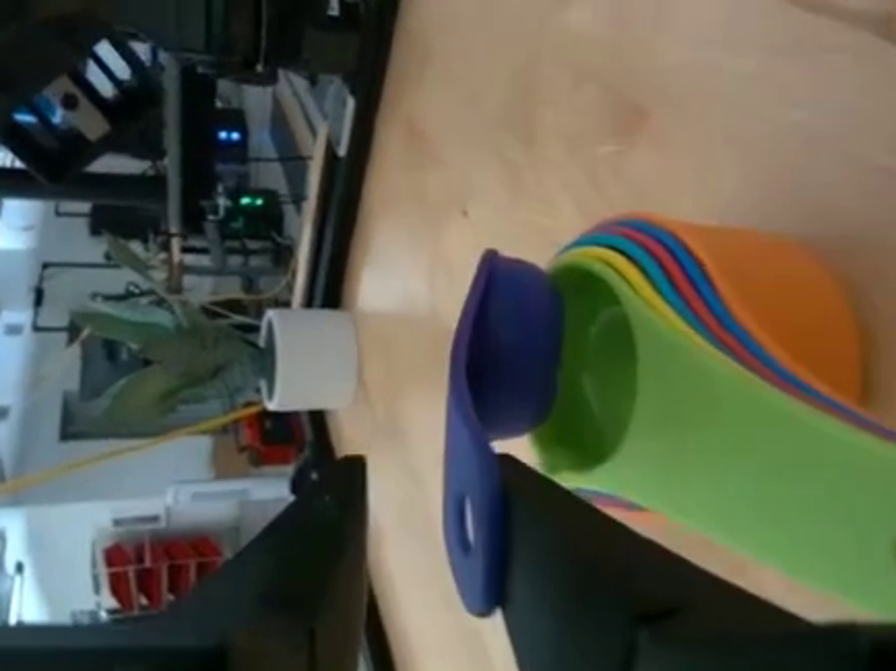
jaw tip to the green cup seen at [608, 393] distance (centimeters) = 10
